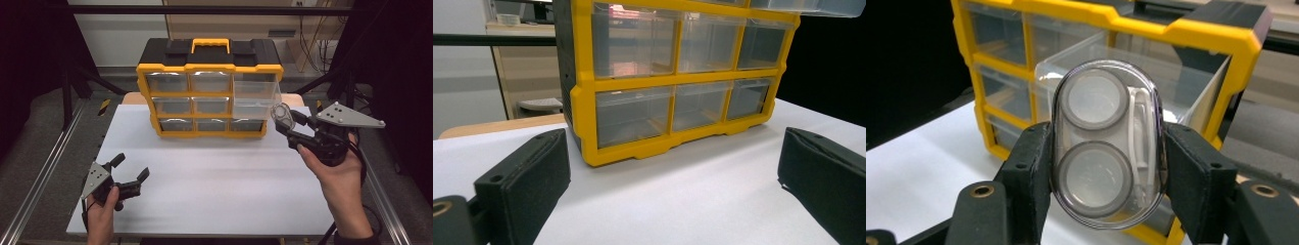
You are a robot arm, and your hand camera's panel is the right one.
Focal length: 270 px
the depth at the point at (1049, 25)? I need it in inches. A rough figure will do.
About 12 in.
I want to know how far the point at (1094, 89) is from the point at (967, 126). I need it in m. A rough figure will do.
About 0.61 m.
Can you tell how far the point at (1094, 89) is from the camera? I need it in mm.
About 89 mm.
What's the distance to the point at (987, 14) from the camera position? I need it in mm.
About 365 mm.
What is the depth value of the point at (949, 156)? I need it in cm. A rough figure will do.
About 55 cm.
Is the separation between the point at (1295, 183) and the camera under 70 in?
Yep.
